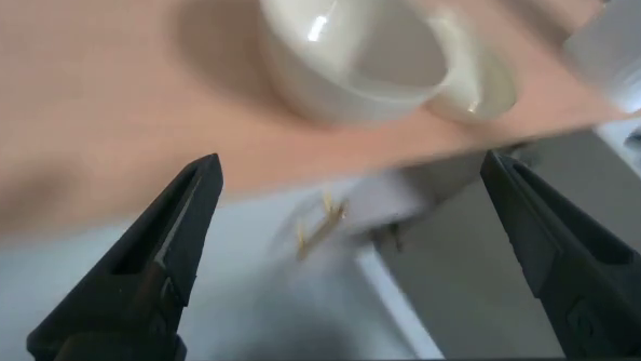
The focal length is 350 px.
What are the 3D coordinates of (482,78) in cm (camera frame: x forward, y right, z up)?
(38.7, 18.2, 11.4)

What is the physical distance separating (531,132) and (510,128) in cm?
3.1

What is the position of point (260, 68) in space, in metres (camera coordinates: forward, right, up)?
(0.258, -0.044, 0.082)

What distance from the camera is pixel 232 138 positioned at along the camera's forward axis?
213mm

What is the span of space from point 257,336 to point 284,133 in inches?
30.85

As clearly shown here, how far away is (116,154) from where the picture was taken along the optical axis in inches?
7.11

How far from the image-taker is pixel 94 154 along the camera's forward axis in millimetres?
176

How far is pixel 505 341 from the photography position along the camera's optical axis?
2.338 feet

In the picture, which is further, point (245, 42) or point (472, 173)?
point (472, 173)

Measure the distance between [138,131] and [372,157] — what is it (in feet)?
0.489

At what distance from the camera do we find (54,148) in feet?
0.559

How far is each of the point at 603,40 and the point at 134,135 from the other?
59.4 cm

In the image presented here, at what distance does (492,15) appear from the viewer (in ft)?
1.719

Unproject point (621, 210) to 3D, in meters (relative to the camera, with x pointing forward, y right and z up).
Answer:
(0.487, 0.432, -0.043)

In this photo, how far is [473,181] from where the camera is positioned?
0.671 m

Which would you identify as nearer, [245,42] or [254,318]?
[245,42]

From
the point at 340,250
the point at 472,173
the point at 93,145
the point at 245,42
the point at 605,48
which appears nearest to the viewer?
the point at 93,145

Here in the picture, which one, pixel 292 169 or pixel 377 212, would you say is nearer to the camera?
pixel 292 169

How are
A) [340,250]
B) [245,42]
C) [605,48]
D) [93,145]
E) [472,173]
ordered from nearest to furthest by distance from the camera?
[93,145] < [245,42] < [605,48] < [472,173] < [340,250]

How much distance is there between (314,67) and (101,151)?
4.70 inches

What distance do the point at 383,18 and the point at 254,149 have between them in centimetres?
15.7

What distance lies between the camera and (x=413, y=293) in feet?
2.937

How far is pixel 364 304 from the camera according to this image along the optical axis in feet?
3.370
